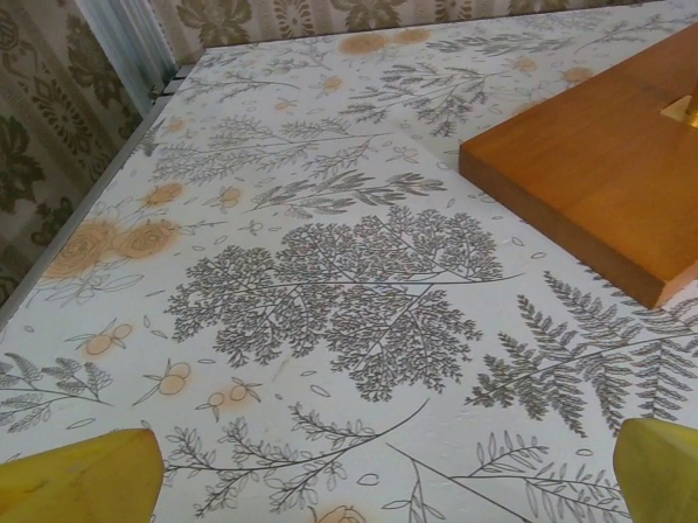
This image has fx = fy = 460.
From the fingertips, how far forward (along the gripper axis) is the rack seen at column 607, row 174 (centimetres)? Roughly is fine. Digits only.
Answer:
14
